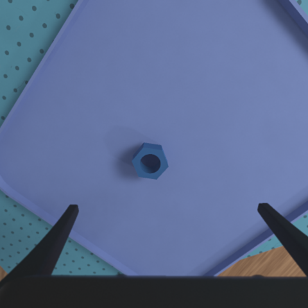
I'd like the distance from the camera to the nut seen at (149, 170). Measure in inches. 6.7
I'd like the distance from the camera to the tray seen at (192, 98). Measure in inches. 6.2
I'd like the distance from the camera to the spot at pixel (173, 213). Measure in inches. 7.6
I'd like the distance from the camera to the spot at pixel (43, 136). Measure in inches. 6.5
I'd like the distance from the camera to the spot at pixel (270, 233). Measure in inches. 7.7
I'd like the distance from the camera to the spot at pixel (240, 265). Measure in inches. 8.7
